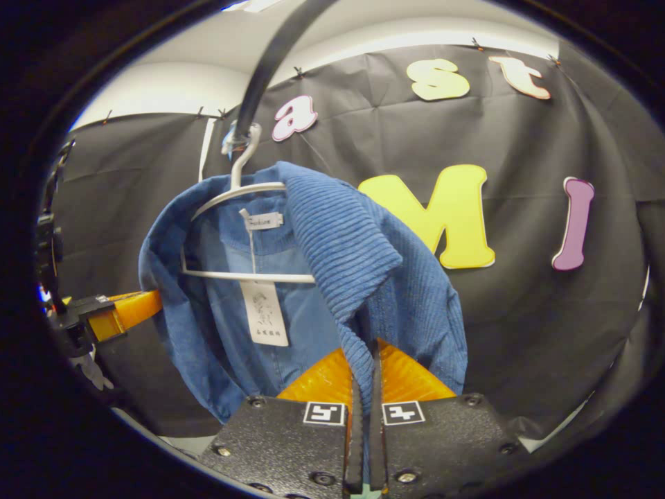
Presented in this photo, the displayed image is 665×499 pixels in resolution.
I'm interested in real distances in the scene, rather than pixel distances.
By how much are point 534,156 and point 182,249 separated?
78.4 centimetres

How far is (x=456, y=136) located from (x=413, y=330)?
60.4 centimetres

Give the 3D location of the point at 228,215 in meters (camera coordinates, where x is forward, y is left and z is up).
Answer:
(0.224, 0.116, 0.042)

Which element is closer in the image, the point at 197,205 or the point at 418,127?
the point at 197,205

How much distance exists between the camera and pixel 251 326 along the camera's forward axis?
0.759ft

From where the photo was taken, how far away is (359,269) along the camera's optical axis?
0.375 feet

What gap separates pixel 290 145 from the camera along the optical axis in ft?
2.381

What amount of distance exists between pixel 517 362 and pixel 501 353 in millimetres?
95

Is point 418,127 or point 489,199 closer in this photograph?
point 489,199

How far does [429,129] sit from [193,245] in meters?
0.642

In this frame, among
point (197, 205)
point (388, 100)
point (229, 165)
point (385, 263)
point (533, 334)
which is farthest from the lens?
point (229, 165)

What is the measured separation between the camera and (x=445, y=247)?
0.501 m

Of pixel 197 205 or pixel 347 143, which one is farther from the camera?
pixel 347 143

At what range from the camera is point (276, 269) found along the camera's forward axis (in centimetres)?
21.4

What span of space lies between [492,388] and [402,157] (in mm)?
922

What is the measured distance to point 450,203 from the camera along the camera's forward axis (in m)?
0.484

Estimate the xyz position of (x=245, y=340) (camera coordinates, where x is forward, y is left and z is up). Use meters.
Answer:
(0.234, 0.109, -0.122)

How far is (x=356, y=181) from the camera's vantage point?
0.612 meters

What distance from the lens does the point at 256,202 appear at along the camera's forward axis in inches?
8.28

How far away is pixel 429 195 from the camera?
0.513 meters

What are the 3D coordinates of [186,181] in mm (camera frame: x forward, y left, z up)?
(866, 727, 370)

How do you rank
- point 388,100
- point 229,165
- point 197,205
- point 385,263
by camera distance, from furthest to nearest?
point 229,165 > point 388,100 > point 197,205 > point 385,263

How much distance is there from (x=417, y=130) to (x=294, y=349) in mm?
660
